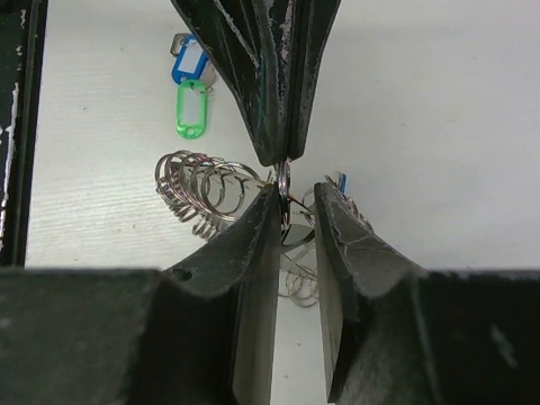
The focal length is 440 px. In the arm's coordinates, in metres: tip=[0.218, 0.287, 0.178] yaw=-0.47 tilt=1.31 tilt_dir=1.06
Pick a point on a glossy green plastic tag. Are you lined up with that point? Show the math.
Glossy green plastic tag: at (192, 100)
Going straight down, the gripper lands at: (262, 264)
Offset right in the picture ≈ -0.058 m
Offset up in the picture ≈ 0.122 m
Picture right, in the arm's axes = (cos(yaw), sin(yaw)) = (cos(-0.47), sin(-0.47)) = (0.892, -0.453)
Picture up, in the arm's axes = (-sin(yaw), cos(yaw)) = (0.453, 0.892)
Move = offset right × picture right + offset up × picture up = -0.058 × (0.892, -0.453) + 0.122 × (0.453, 0.892) = (0.004, 0.135) m
New position = tip + move = (0.218, 0.287) + (0.004, 0.135) = (0.222, 0.422) m
Distance to move = √(0.004² + 0.135²) = 0.135 m
Lined up (within 0.02 m)? 0.135 ≥ 0.02, so no
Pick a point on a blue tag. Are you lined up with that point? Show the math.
Blue tag: at (192, 60)
Going straight down, the gripper lands at: (262, 264)
Offset right in the picture ≈ -0.062 m
Offset up in the picture ≈ 0.157 m
Picture right, in the arm's axes = (cos(yaw), sin(yaw)) = (cos(-0.47), sin(-0.47)) = (0.892, -0.453)
Picture up, in the arm's axes = (-sin(yaw), cos(yaw)) = (0.453, 0.892)
Move = offset right × picture right + offset up × picture up = -0.062 × (0.892, -0.453) + 0.157 × (0.453, 0.892) = (0.016, 0.168) m
New position = tip + move = (0.218, 0.287) + (0.016, 0.168) = (0.234, 0.455) m
Distance to move = √(0.016² + 0.168²) = 0.169 m
Lined up (within 0.02 m)? 0.169 ≥ 0.02, so no
